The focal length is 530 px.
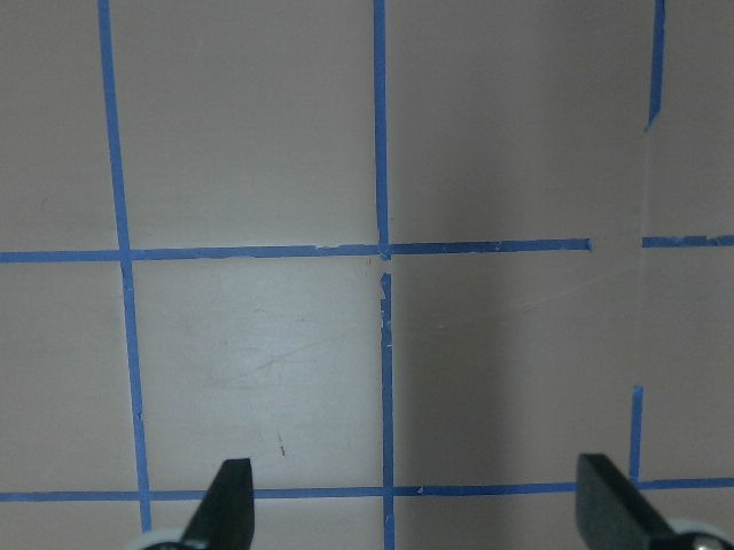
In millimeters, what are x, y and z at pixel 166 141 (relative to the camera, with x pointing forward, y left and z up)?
(476, 182, 122)

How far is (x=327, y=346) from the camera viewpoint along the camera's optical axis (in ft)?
1.65

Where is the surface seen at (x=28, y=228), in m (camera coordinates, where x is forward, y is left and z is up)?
(0.487, 0.314, 0.045)

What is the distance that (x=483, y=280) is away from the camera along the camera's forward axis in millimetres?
493

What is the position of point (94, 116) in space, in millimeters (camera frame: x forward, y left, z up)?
(473, 245, 144)

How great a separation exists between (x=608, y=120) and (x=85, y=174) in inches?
18.55

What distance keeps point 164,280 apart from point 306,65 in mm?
233

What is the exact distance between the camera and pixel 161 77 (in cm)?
46.8

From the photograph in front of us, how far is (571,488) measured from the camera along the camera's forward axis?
52.1cm

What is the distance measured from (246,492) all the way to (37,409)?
47.6cm

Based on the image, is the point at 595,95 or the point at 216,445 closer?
the point at 595,95

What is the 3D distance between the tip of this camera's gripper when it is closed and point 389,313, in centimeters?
33.8

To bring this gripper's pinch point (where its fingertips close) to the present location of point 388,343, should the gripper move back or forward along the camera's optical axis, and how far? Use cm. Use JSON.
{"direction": "forward", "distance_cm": 34.1}

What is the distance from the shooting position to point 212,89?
47.0cm

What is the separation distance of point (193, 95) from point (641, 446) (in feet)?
1.75

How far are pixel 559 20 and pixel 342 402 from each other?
0.40 meters

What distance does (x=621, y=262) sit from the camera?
49.0 cm

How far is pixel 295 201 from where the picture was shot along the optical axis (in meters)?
0.48

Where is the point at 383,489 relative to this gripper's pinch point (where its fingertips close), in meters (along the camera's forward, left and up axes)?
(0.361, -0.001, -0.151)

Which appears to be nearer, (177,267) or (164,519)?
(177,267)

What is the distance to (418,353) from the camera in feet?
1.65

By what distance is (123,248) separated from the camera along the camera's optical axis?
0.49m

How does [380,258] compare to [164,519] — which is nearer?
[380,258]

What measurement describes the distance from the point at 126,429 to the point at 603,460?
0.49 metres

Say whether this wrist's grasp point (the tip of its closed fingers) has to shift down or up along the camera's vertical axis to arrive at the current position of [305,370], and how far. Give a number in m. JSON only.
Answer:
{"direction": "down", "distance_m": 0.031}
